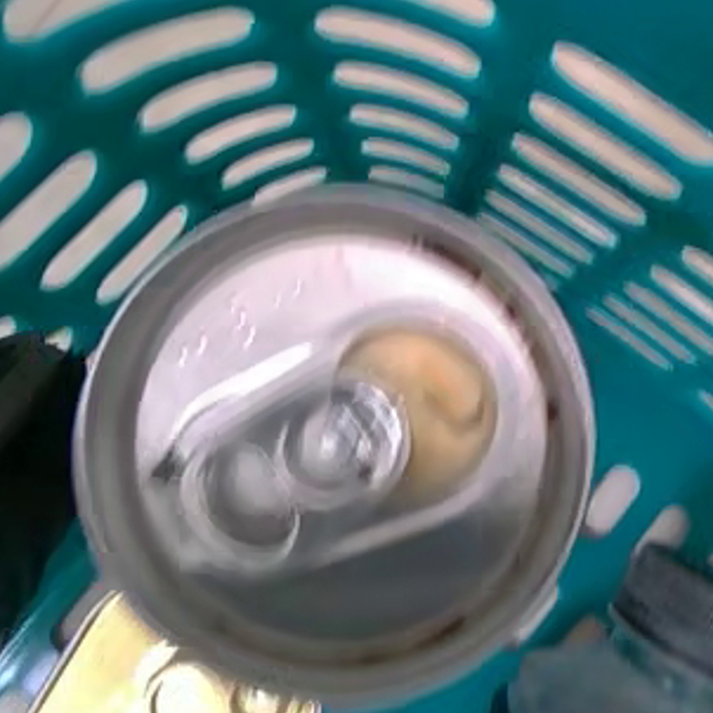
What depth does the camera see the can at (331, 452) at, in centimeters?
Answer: 9.5
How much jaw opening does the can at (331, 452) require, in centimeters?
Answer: 5.3
